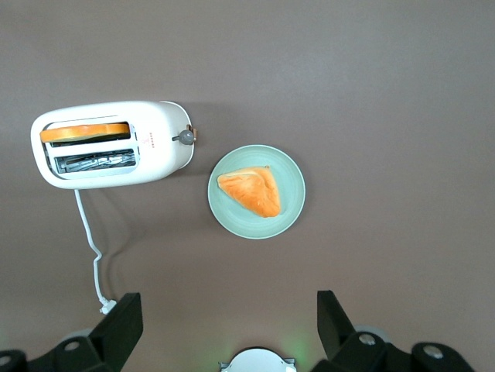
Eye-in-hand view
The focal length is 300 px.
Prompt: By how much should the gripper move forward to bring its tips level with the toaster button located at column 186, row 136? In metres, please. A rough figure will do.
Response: 0.34

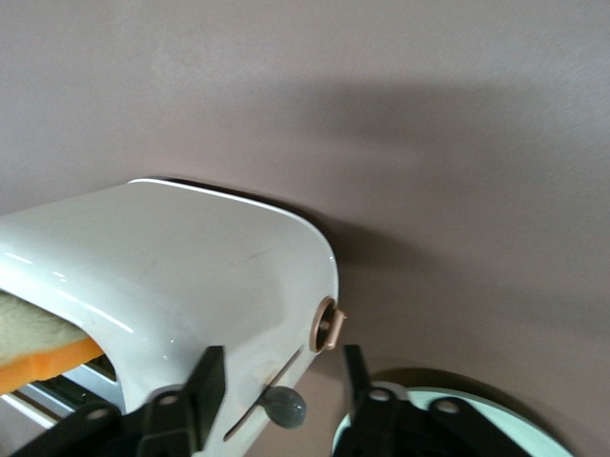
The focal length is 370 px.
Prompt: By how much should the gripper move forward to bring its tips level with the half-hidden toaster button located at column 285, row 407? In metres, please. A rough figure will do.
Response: 0.03

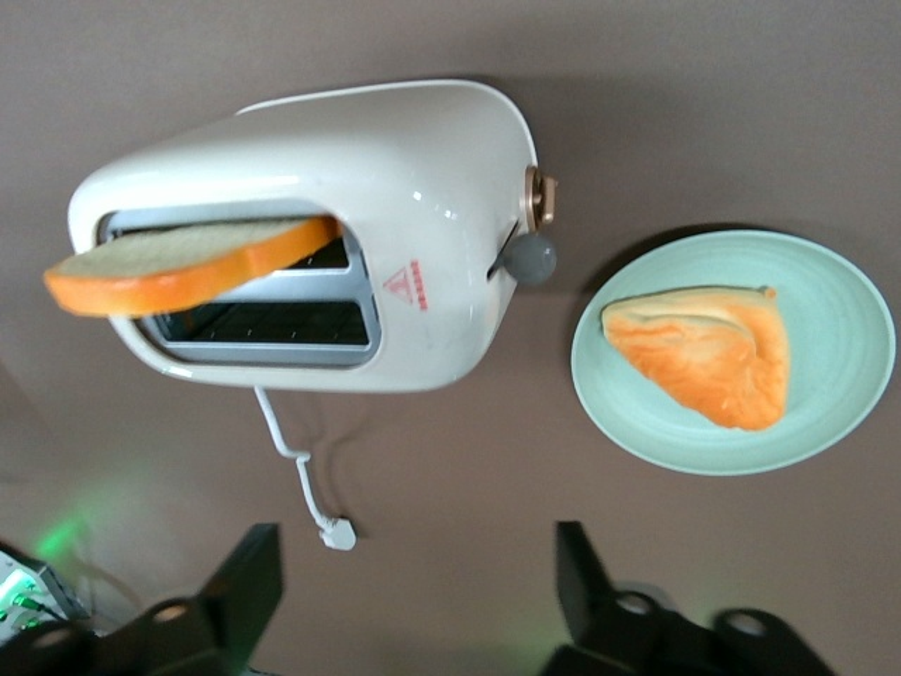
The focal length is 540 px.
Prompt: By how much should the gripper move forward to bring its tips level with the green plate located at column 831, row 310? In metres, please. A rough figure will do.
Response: 0.20

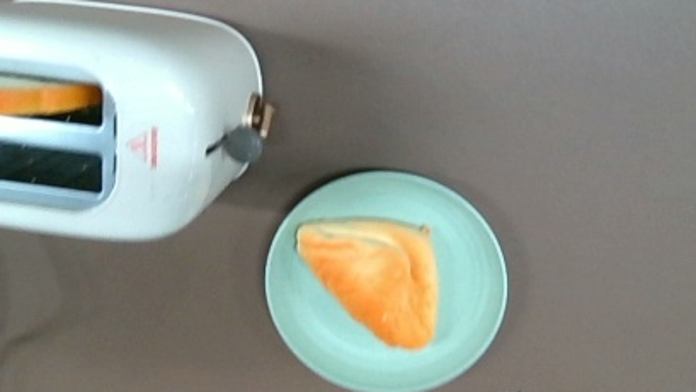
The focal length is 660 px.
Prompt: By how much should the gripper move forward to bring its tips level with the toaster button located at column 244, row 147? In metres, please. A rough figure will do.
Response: 0.27

